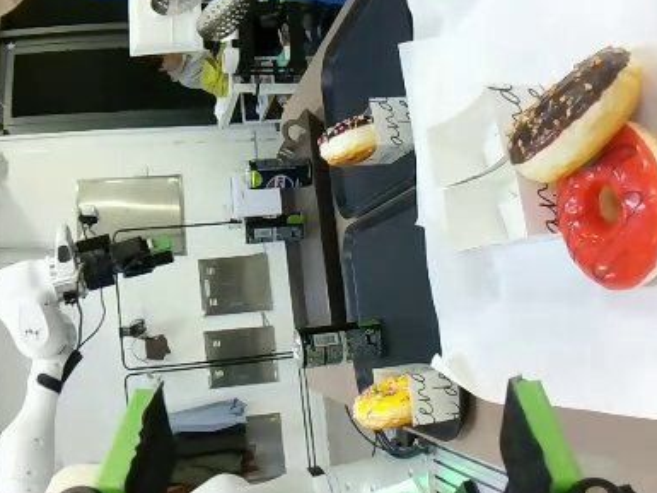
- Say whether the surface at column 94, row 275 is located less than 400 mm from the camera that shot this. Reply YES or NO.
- NO
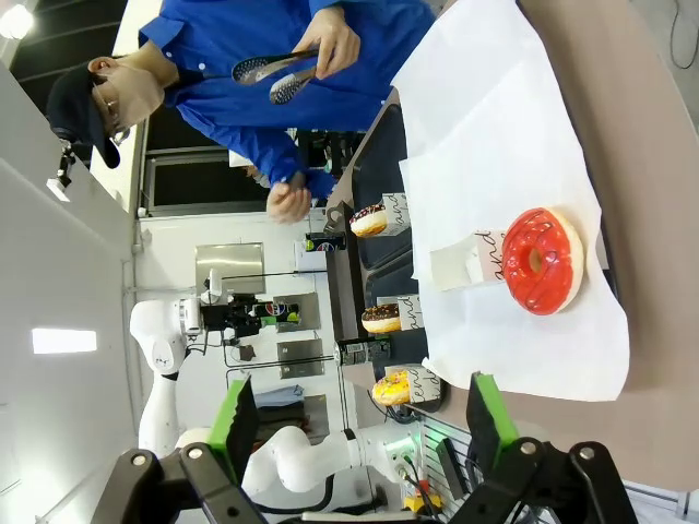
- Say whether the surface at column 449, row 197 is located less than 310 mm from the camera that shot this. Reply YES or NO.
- NO
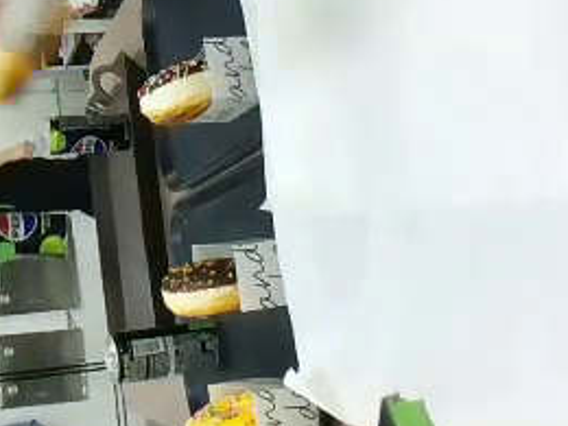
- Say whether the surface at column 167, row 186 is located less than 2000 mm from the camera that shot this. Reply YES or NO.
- YES
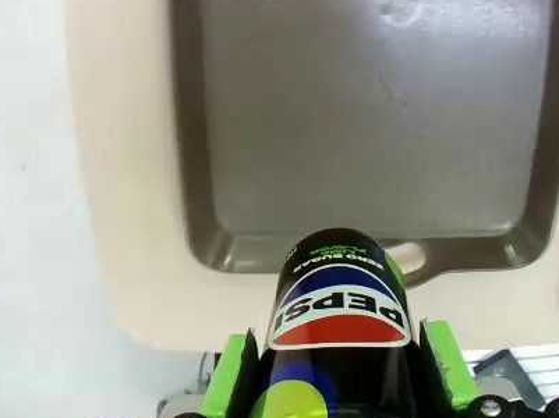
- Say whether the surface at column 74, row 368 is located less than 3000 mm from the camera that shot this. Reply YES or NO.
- YES
